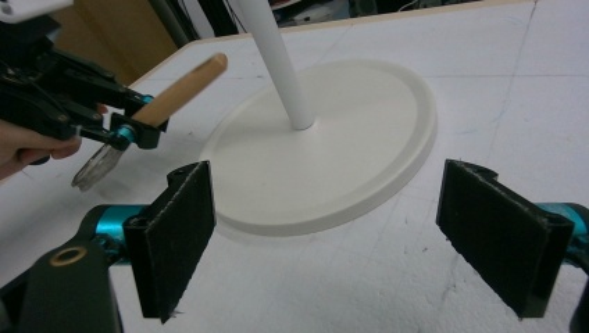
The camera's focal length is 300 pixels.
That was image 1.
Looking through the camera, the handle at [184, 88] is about 23.2 centimetres away.
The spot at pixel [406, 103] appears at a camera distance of 22.8 centimetres.
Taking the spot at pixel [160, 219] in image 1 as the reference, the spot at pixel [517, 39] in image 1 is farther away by 18.4 centimetres.
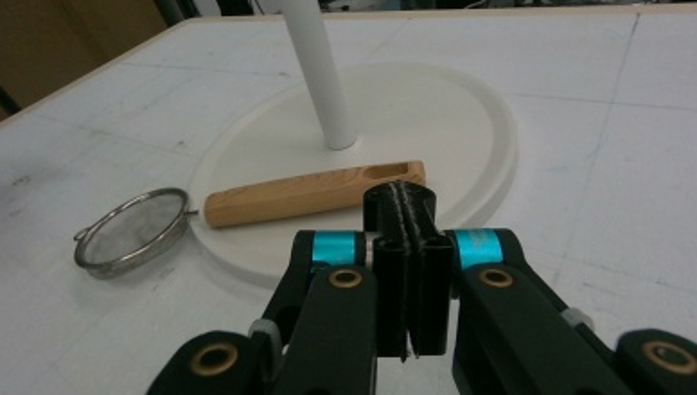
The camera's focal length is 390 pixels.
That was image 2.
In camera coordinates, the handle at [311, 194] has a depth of 19.4 centimetres.
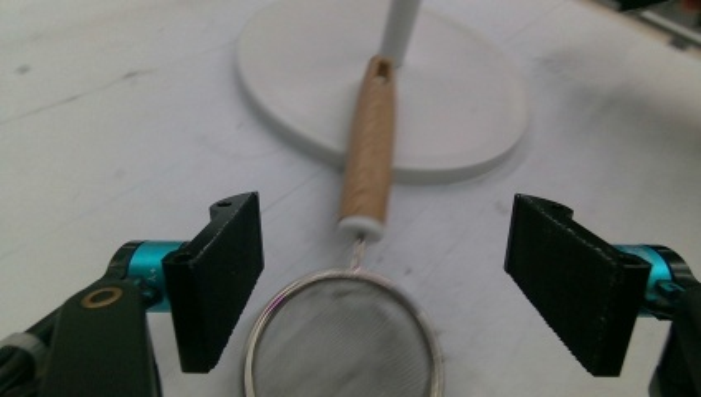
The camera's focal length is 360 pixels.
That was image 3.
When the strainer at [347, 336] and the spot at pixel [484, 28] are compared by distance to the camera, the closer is the strainer at [347, 336].
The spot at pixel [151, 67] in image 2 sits 50.1 centimetres from the camera.
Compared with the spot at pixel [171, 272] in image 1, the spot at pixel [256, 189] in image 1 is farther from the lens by 14.7 centimetres.
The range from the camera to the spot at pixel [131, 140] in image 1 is 24.8 centimetres.
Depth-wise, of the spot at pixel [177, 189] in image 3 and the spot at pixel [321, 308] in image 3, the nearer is the spot at pixel [321, 308] in image 3.
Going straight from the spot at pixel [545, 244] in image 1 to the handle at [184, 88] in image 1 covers 23.2 centimetres.
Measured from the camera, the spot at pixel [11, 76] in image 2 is 148.3 centimetres away.
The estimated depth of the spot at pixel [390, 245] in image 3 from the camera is 17.6 centimetres.
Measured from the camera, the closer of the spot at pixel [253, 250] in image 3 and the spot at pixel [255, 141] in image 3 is the spot at pixel [253, 250] in image 3.
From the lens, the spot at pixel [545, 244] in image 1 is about 6.2 centimetres away.
